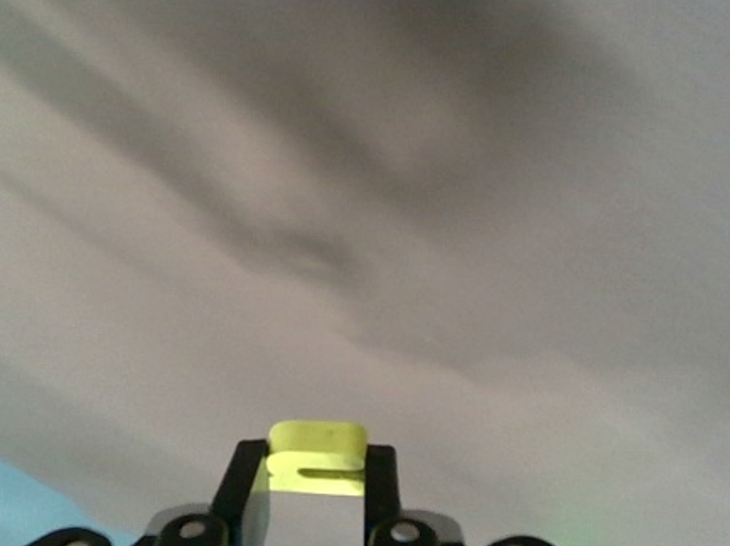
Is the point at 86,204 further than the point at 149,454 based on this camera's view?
No

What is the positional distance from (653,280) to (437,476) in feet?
0.543

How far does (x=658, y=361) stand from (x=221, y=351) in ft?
0.501

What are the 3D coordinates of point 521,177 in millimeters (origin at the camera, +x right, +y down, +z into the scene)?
(32, -19, 132)

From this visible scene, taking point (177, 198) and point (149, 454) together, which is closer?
point (177, 198)

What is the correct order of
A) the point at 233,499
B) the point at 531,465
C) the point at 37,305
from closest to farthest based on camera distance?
the point at 233,499
the point at 531,465
the point at 37,305

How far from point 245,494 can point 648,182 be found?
101 millimetres

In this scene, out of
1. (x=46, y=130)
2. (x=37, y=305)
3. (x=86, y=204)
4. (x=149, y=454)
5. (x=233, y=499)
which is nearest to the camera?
(x=233, y=499)

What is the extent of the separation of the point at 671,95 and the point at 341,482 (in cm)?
10.7

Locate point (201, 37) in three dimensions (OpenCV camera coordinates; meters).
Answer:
(-0.033, -0.047, 0.128)

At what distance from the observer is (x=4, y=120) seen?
0.562 feet

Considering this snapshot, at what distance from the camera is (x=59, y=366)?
32.6cm

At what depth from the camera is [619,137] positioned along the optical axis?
11.7 centimetres

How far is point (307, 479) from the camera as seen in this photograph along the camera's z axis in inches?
6.04

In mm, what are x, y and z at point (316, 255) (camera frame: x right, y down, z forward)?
(-13, -5, 178)

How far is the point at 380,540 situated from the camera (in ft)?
0.384

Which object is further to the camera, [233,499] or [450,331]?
[450,331]

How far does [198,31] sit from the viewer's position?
0.127 m

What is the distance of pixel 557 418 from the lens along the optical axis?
209 millimetres

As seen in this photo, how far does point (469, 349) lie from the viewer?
0.192 meters

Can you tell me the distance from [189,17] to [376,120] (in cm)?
4.2

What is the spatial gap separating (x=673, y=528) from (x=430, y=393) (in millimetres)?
114

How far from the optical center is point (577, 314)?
0.163 meters
